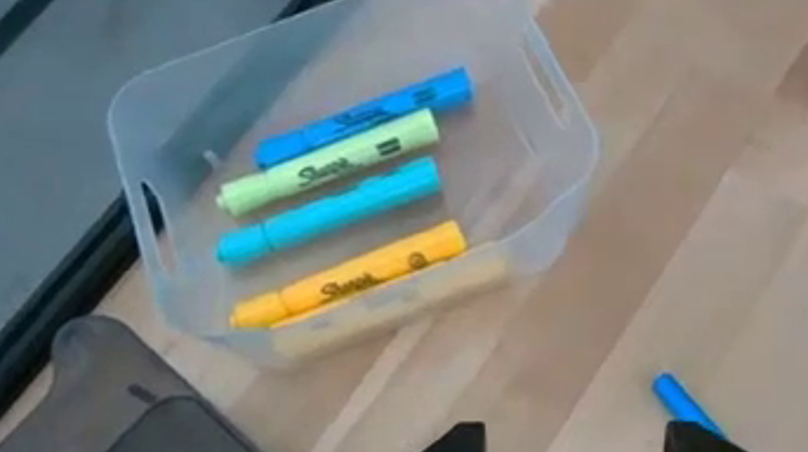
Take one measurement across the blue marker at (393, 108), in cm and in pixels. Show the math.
True span ≈ 12.0 cm
Opposite edges: (257, 154), (469, 83)
Span in pixels = √((469 - 257)² + (154 - 83)²) = 224 px
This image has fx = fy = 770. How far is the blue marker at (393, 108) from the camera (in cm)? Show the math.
Depth = focal length × true span / span in pixels = 770 × 12.0 / 224 = 41.2 cm
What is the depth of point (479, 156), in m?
0.413
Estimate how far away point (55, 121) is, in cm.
151.5
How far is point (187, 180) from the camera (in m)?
0.404
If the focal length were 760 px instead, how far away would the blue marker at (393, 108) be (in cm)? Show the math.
Depth = focal length × true span / span in pixels = 760 × 12.0 / 224 = 40.7 cm
